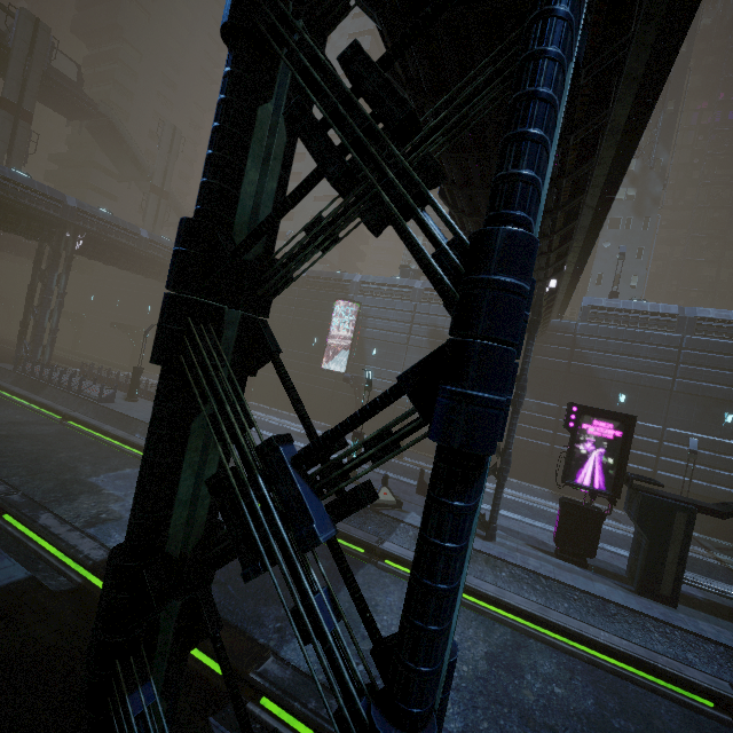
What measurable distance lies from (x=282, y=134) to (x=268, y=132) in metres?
0.14

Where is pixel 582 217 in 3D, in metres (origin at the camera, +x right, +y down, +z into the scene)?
(7.17, -4.96, 12.16)

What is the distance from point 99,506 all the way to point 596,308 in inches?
1191

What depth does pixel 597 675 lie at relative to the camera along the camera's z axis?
32.5 ft

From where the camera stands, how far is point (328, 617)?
248cm

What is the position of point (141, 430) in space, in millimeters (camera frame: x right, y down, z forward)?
(-12953, 3658, 21094)

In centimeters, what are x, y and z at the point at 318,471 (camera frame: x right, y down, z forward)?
(-44, 97, 339)

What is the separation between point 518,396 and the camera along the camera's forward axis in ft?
47.5

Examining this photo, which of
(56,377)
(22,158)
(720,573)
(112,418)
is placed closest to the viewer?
(720,573)

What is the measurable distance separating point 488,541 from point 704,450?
59.3ft

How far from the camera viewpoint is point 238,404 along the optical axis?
3.03 meters

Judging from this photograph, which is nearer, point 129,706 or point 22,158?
point 129,706

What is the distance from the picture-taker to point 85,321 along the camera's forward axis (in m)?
49.3

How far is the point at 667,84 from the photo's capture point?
116ft

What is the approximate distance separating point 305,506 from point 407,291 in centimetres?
3035

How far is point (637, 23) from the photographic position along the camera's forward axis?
537 cm

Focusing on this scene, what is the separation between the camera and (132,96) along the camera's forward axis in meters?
54.2

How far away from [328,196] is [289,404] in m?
33.2

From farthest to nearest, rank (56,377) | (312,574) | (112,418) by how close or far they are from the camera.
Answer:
(56,377) → (112,418) → (312,574)

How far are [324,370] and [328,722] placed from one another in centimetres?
2661

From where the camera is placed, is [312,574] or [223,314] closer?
[312,574]

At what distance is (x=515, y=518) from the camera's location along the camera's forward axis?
1806 centimetres

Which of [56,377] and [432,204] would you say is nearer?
[432,204]
